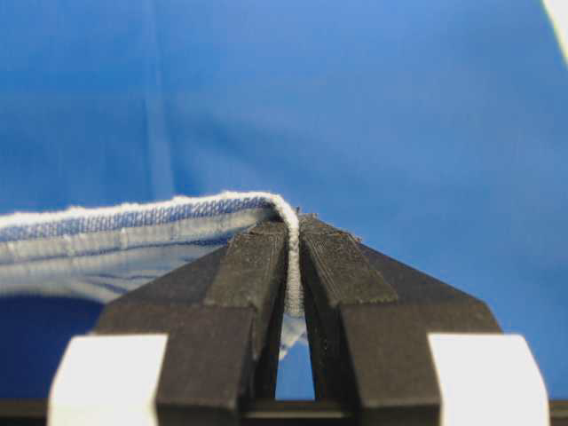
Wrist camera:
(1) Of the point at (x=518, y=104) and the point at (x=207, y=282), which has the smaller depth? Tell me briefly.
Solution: Closer: the point at (x=207, y=282)
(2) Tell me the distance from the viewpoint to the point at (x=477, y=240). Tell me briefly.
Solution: About 0.299 metres from the camera.
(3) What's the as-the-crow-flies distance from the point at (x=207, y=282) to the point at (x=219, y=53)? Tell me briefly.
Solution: About 0.266 metres apart.
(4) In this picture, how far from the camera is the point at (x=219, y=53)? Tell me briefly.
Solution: Close to 0.338 metres.
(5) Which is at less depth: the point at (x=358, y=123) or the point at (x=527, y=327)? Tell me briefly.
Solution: The point at (x=527, y=327), by the look of it.
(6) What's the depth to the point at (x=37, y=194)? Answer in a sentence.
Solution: I'd say 0.290 metres.
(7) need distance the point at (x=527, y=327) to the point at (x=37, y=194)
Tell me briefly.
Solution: roughly 0.258 metres
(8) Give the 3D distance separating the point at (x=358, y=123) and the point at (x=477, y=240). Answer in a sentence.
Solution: I get 0.092 metres.
